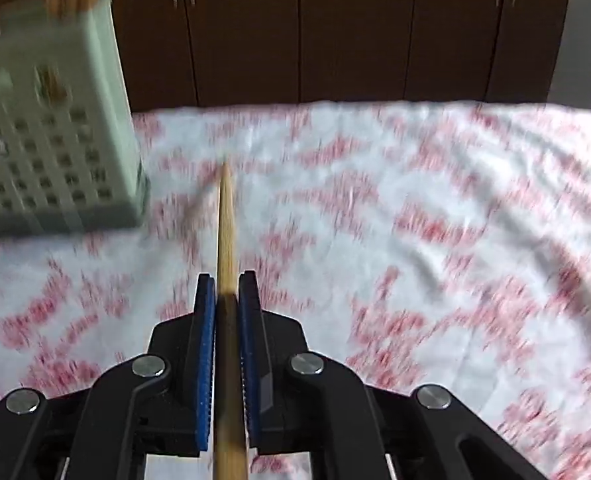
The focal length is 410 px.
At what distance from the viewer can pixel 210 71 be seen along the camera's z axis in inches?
52.90

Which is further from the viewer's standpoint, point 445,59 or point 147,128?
point 445,59

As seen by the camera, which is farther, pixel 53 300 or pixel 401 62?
pixel 401 62

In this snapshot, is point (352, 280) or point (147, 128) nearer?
point (352, 280)

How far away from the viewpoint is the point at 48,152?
20.4cm

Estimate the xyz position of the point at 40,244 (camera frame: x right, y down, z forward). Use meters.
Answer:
(-0.172, 0.008, 0.240)

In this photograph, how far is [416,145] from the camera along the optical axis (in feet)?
1.101

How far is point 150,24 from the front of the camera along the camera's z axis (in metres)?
1.176

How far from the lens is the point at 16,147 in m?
0.195

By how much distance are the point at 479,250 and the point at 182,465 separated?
0.214 metres

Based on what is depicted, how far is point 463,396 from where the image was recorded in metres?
0.184

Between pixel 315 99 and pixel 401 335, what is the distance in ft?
4.572

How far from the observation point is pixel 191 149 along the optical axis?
319 mm

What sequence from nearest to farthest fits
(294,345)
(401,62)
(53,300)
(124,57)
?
(294,345) → (53,300) → (124,57) → (401,62)

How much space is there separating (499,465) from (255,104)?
1.525m

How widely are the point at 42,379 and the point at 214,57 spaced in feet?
4.410

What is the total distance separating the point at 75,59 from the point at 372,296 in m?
0.203

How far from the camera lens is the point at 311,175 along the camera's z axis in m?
0.302

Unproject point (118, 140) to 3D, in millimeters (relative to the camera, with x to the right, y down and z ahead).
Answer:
(-102, -57, 216)

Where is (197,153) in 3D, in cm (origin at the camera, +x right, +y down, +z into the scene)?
(-7.8, -6.9, 31.5)

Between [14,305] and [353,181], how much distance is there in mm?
247

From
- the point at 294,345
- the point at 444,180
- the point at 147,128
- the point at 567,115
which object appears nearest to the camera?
the point at 294,345

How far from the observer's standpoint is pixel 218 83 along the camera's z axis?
138.2 cm
